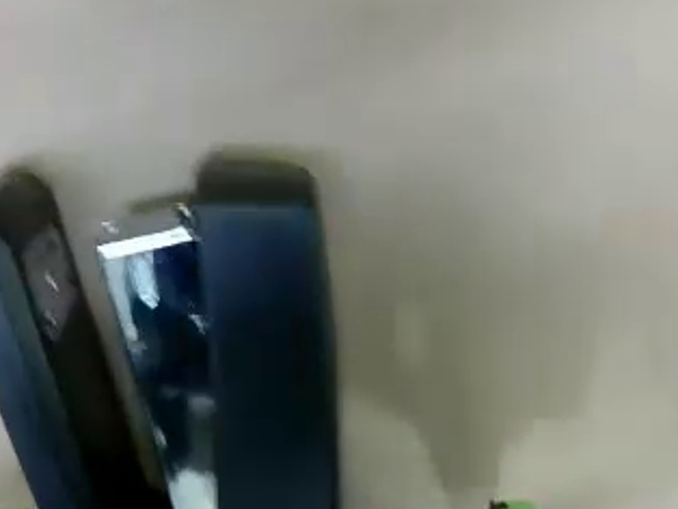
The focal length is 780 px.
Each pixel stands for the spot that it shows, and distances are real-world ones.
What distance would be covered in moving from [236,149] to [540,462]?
8.6 cm

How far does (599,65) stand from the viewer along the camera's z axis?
0.130m

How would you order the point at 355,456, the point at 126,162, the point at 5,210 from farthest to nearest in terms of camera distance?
the point at 355,456 → the point at 126,162 → the point at 5,210

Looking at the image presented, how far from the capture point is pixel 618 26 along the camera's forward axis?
0.421 ft

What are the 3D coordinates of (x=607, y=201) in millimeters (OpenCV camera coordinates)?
(49, -10, 137)

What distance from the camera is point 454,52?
128 mm

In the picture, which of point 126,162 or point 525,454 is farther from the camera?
point 525,454

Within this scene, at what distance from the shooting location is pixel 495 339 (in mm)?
144

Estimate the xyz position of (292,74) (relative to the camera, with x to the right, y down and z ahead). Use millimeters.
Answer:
(-7, -30, 128)

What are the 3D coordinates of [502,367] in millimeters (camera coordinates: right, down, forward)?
(31, 21, 146)

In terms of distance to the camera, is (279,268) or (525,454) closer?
(279,268)

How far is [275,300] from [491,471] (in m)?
0.070

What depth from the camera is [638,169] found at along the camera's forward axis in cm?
13.6

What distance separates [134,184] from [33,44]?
1.18 inches

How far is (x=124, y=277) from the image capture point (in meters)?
0.111

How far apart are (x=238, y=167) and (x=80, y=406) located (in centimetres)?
4.4

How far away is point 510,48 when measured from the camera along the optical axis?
0.129 metres

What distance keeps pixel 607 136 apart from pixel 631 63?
0.014 metres

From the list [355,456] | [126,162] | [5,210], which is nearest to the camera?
[5,210]

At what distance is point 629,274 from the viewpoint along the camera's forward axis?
14.2cm

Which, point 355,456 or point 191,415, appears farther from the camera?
point 355,456

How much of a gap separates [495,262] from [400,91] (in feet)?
0.114

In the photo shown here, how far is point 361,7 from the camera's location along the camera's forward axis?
0.410ft
